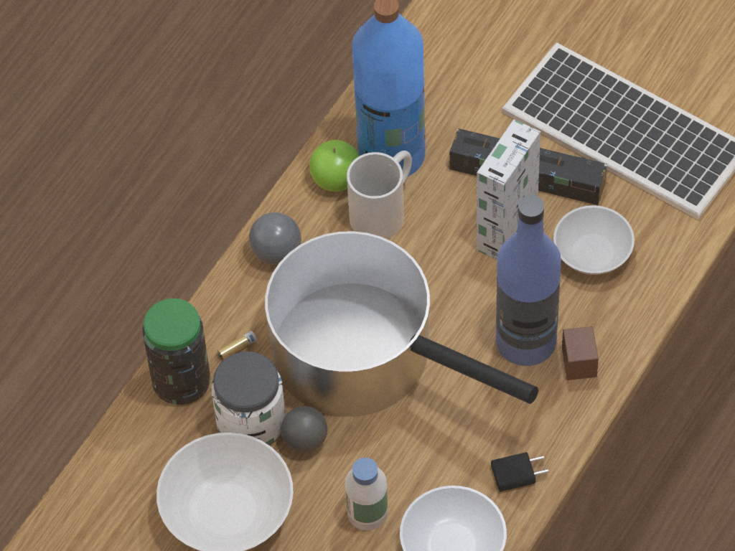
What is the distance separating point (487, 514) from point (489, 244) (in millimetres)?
378

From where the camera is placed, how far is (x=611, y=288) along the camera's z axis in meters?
3.551

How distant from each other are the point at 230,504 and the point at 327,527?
12.1 cm

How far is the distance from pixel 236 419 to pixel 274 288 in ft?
0.594

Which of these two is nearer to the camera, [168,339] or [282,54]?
[168,339]

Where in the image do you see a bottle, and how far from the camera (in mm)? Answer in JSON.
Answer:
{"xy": [527, 289], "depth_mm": 3343}

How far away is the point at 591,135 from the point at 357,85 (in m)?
0.342

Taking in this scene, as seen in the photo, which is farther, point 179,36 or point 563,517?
point 179,36

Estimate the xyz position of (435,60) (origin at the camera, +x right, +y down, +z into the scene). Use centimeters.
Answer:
(9.0, -28.6, 375.0)

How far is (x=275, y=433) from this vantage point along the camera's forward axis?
343.0 cm

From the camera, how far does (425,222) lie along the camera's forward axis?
361.2 cm

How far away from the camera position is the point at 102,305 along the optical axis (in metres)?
4.551

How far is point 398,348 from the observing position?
11.511ft

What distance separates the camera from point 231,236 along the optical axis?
461.6 cm

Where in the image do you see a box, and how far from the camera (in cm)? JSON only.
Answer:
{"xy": [552, 167], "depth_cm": 360.2}

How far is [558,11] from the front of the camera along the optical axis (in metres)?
3.787

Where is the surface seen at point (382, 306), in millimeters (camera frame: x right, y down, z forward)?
(19, 39, 3542)

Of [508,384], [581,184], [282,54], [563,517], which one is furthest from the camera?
[282,54]

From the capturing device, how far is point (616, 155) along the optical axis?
363.9 centimetres
